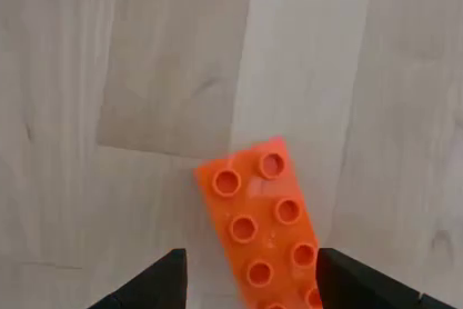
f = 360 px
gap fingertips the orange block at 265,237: 2cm
